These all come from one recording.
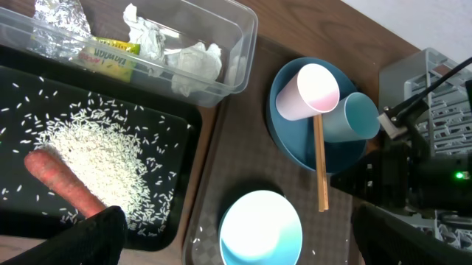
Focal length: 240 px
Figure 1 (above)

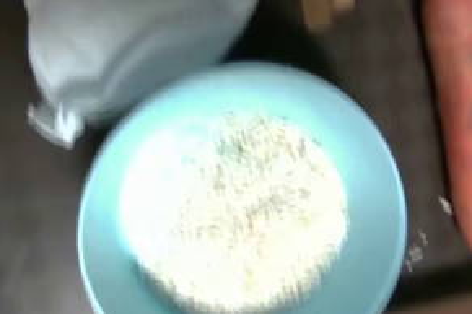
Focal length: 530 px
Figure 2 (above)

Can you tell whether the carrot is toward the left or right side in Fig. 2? Right.
